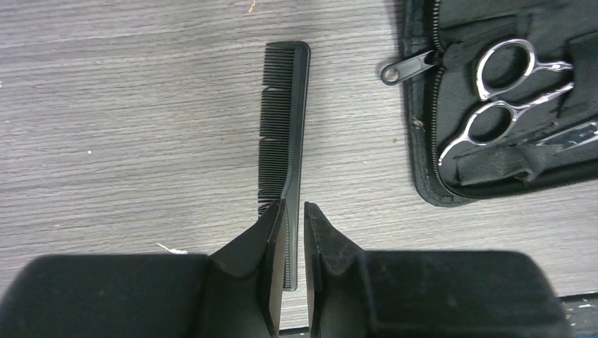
- the scissors located at (x=486, y=91) lateral offset from jaws (centimetres; positive means right): +9.5
- tool tip to the black comb located at (x=287, y=54) along axis (centimetres): 5.1
- the black comb located at (x=287, y=54) left-right offset (centimetres; positive means right): -0.2
